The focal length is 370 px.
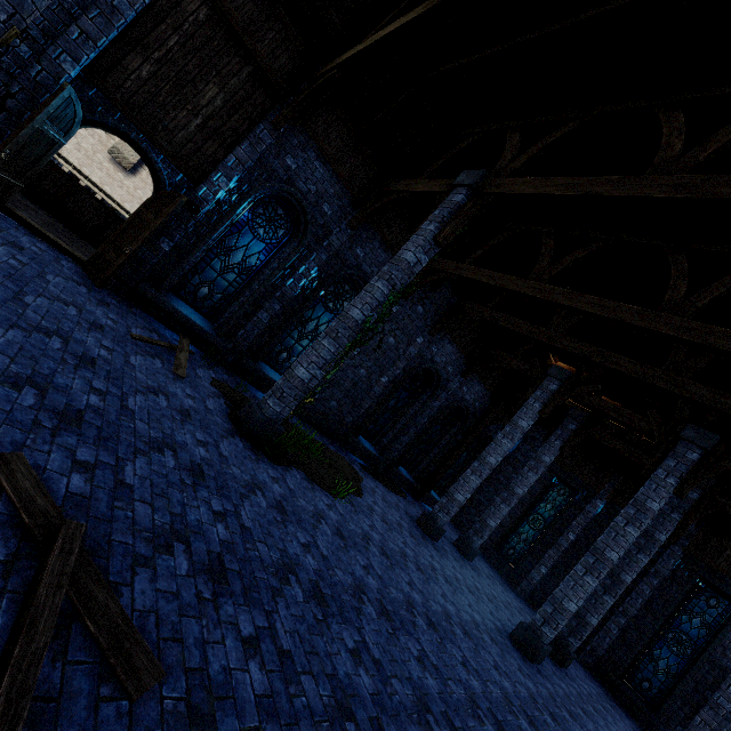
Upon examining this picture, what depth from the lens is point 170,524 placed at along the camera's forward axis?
3477mm

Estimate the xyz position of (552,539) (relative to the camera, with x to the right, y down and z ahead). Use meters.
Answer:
(8.63, 8.05, 16.89)

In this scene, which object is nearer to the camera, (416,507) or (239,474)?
(239,474)

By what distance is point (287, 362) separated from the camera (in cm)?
1164

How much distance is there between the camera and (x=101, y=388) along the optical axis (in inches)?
179

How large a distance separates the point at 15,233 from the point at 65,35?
3.60 metres

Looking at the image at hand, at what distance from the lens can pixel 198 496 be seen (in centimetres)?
420

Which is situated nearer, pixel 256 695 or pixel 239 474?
pixel 256 695

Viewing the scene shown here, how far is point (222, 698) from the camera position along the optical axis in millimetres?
2469

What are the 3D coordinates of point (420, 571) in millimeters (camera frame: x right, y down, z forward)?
(1246, 4636, 8219)

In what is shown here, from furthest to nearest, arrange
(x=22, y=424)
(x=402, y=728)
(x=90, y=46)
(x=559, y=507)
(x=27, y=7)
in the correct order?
(x=559, y=507) → (x=90, y=46) → (x=27, y=7) → (x=402, y=728) → (x=22, y=424)

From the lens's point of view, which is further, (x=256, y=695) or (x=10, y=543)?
(x=256, y=695)

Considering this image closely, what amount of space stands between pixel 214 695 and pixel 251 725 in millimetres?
335

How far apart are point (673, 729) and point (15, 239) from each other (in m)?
22.4

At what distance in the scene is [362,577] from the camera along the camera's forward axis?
5695 mm

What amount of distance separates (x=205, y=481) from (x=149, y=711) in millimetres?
2644

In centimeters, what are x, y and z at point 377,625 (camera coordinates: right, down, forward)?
(16, 343, 482)

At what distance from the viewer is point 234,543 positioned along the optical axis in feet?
13.1

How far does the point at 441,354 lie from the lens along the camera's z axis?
14.4m

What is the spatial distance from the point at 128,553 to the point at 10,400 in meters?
1.79

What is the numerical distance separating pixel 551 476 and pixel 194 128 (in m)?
19.8

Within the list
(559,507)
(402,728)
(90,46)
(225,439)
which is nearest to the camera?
(402,728)

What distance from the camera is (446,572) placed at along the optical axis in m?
9.84
